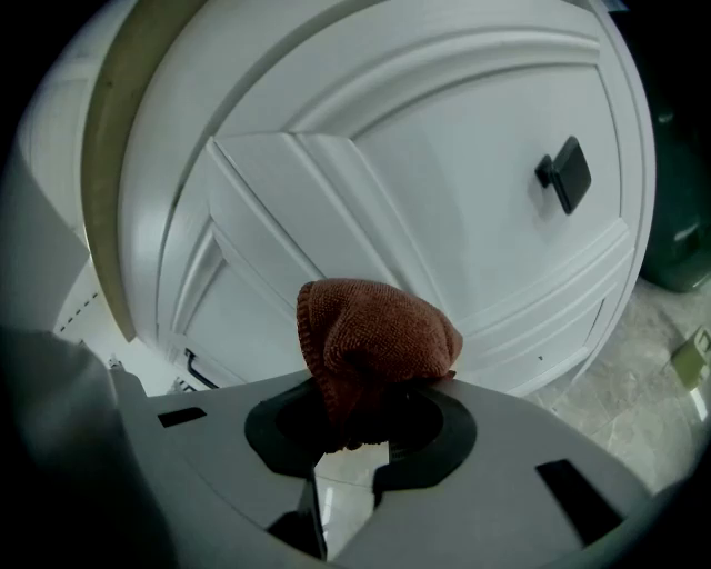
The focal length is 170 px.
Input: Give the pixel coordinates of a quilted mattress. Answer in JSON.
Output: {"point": null}
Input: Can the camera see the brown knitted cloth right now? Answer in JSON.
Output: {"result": true}
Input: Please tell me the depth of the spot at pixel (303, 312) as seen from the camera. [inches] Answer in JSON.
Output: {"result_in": 3.5}
